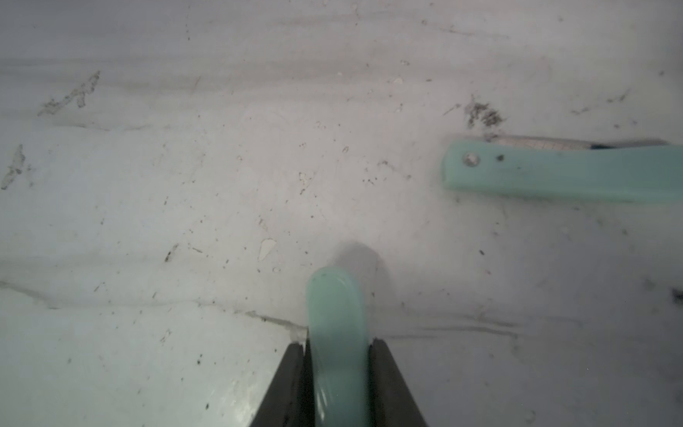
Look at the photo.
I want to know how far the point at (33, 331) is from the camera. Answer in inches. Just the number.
5.0
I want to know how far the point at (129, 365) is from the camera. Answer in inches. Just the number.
4.7
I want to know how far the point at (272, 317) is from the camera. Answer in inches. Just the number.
4.6
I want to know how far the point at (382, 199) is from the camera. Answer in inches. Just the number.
4.8
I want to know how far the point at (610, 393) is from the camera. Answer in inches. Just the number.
3.9
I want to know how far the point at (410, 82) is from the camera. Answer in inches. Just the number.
5.3
